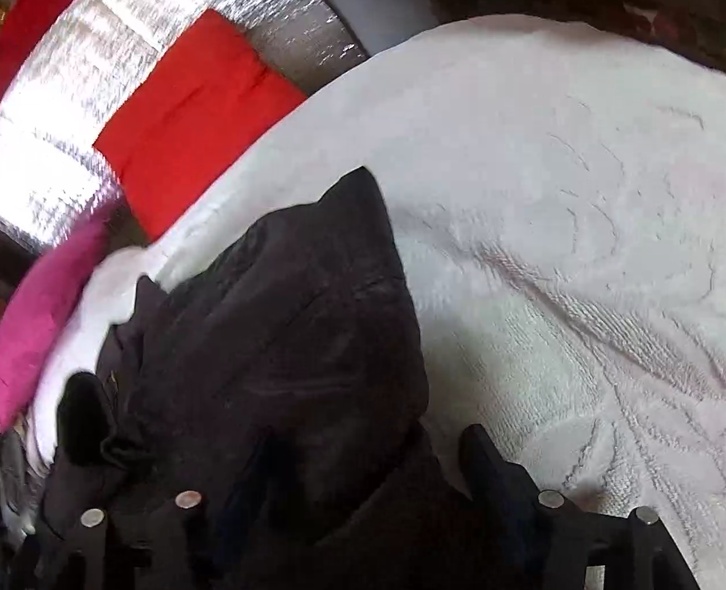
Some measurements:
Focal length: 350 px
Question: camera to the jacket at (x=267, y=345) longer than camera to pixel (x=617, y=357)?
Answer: Yes.

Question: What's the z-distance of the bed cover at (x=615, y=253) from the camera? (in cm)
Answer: Roughly 11.0 centimeters.

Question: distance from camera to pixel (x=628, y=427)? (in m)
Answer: Roughly 0.080 meters.

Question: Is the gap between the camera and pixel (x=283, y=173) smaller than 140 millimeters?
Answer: No.

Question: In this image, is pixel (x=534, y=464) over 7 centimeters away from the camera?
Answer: Yes.

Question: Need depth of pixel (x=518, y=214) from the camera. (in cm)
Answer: Roughly 14.7 centimeters.

